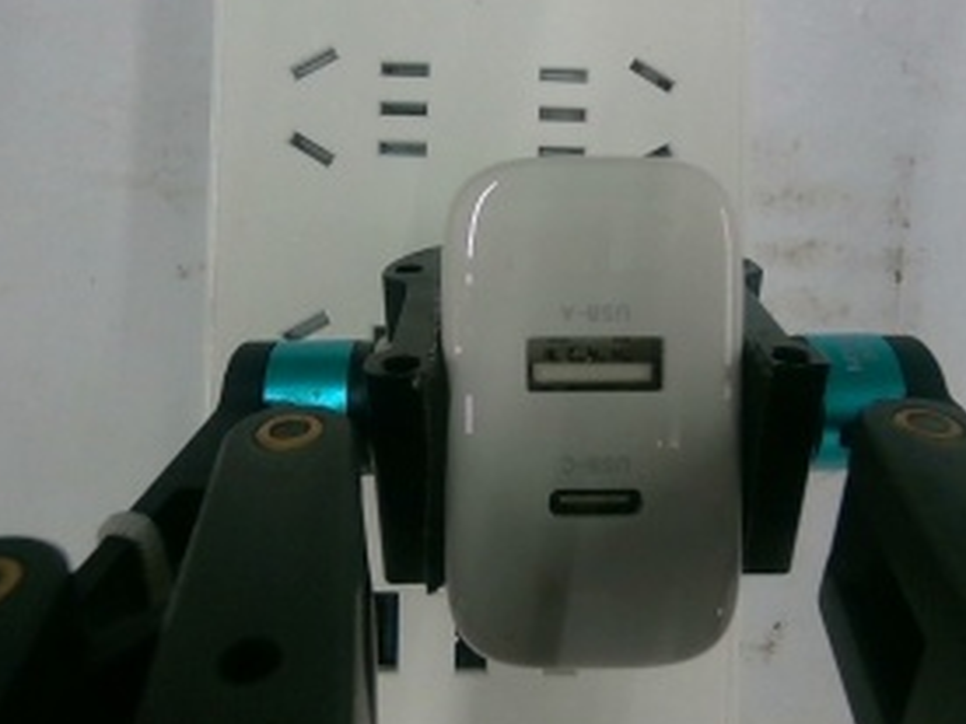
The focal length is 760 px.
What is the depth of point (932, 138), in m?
0.15
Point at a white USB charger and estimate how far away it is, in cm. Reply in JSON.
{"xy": [589, 459], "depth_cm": 9.1}
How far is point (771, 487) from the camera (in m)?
0.09
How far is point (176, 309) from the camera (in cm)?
14.8
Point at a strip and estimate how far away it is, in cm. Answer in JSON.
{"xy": [481, 40], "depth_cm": 12.1}
